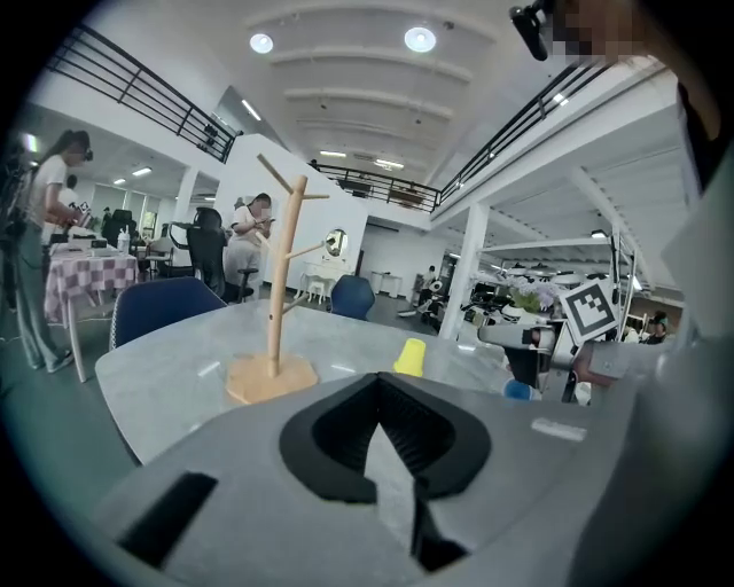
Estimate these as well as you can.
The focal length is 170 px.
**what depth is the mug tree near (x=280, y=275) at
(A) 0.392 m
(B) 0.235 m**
B

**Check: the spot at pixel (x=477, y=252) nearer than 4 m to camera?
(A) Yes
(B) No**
A

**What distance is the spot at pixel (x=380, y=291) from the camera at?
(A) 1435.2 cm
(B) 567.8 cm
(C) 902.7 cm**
B

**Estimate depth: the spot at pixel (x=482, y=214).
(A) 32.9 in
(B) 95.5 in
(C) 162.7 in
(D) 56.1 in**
B

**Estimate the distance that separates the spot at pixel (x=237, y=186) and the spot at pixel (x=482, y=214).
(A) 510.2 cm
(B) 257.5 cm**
A

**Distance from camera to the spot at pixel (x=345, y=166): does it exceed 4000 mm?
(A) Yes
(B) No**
A

